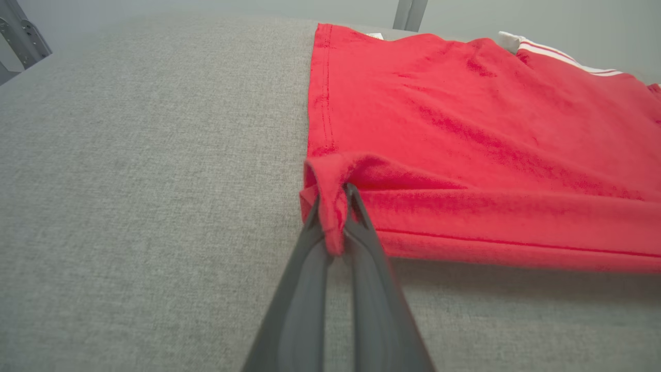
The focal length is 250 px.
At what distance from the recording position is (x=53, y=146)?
16.0 centimetres

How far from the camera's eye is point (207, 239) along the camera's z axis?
132mm

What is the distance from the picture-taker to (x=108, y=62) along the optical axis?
0.24 metres

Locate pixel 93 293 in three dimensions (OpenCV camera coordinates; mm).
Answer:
(-111, 54, 113)

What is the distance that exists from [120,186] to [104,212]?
17 millimetres

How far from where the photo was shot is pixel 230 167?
0.526 feet

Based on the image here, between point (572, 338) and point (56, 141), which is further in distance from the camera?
point (56, 141)

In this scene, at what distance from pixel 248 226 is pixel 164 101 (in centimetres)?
13.7

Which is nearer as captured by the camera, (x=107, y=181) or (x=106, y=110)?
(x=107, y=181)

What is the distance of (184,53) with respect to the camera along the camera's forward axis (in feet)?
0.83

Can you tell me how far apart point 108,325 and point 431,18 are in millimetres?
812

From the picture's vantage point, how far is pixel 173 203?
0.14m

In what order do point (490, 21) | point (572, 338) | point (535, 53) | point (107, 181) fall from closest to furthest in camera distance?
point (572, 338)
point (107, 181)
point (535, 53)
point (490, 21)

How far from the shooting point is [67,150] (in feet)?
0.52

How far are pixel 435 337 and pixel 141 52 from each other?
34.5 centimetres

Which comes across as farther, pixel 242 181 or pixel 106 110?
pixel 106 110

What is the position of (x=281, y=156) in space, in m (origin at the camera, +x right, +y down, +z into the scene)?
(-0.032, -0.014, 0.169)

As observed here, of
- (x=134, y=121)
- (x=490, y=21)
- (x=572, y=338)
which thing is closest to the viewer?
(x=572, y=338)

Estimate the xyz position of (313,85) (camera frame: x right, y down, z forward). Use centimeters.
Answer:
(-1.4, -8.1, 22.0)

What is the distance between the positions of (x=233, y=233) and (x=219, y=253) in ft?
0.04

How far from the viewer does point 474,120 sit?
21.1 cm

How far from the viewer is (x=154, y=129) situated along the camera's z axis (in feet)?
0.57

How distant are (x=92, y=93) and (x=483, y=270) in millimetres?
312
